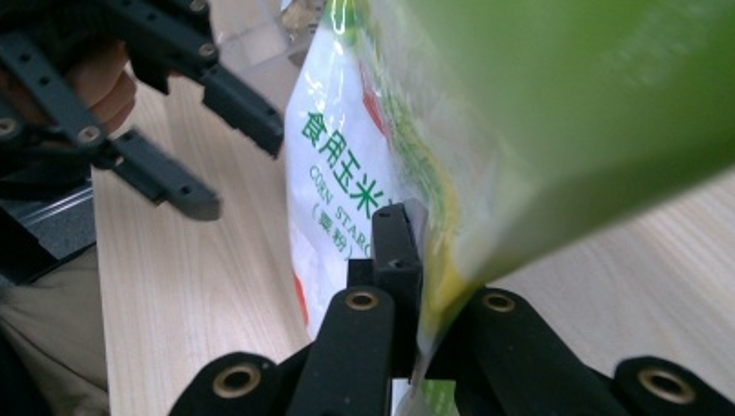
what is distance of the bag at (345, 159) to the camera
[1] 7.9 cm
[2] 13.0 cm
2
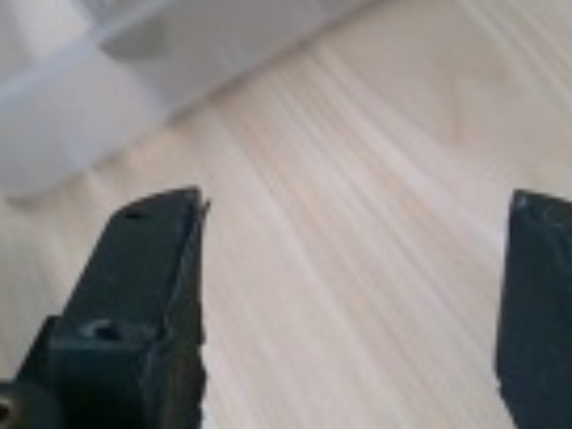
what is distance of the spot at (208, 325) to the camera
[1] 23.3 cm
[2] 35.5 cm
1
